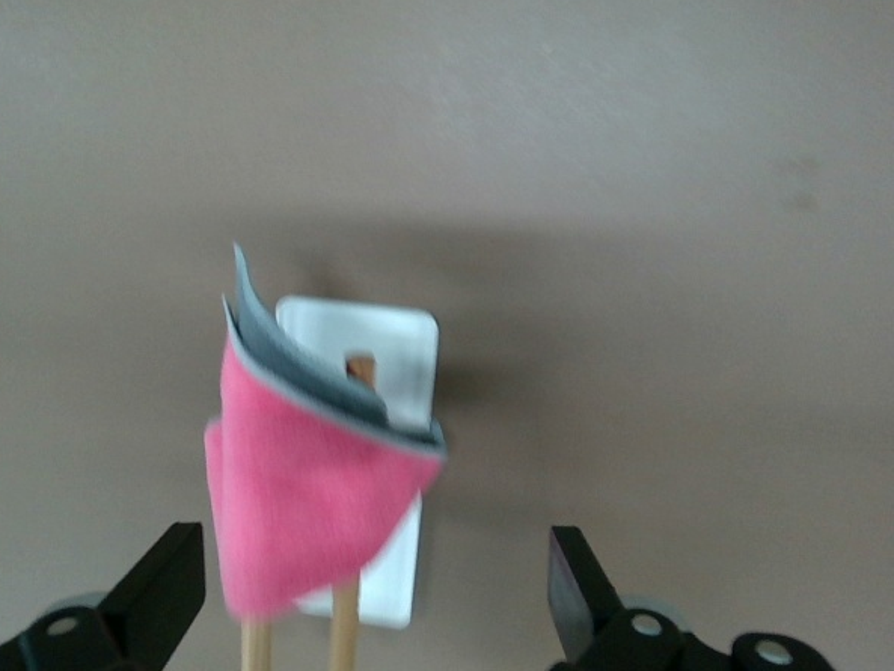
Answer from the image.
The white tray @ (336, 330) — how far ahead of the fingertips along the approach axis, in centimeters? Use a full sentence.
Measured along the approach axis, the fingertips are short of the white tray @ (336, 330) by 22.2cm.

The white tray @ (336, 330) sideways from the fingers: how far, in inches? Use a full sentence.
The TCP must translate sideways to align with the white tray @ (336, 330), by 1.7in left.

